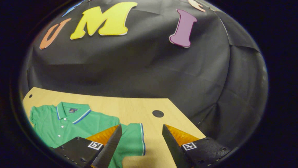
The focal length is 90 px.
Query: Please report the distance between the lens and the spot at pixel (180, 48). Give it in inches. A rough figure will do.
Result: Estimated at 15 in.
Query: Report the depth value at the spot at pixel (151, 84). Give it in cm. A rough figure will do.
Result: Around 47 cm.
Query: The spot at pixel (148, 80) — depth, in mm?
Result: Close to 455 mm.
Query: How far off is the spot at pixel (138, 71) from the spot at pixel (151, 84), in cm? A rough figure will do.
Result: approx 11 cm
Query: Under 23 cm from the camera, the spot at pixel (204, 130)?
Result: nope
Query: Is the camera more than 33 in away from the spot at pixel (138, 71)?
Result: nope
